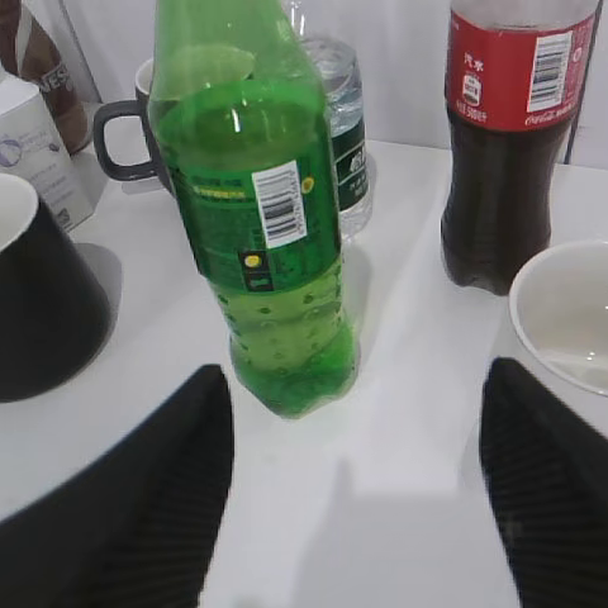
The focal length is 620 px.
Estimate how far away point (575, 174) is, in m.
0.430
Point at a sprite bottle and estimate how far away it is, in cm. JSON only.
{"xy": [237, 108], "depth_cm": 19.2}
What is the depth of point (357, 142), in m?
0.363
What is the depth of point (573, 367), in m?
0.294
